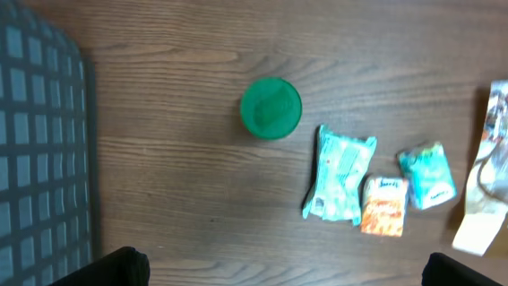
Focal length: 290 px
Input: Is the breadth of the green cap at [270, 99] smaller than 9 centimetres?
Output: Yes
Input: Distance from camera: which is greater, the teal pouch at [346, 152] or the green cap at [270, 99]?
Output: The teal pouch
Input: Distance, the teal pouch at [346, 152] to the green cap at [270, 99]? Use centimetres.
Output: Approximately 12.1 centimetres
